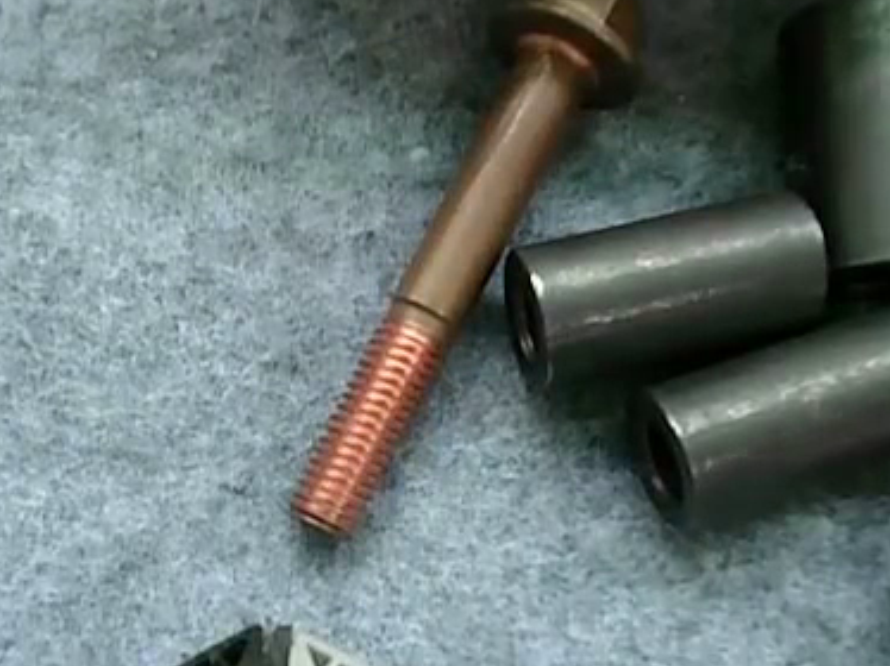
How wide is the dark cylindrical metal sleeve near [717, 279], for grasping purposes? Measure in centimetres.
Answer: The dark cylindrical metal sleeve near [717, 279] measures 1.5 cm across.
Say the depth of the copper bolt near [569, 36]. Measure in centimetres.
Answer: From where the picture was taken, the copper bolt near [569, 36] is about 12.2 cm away.
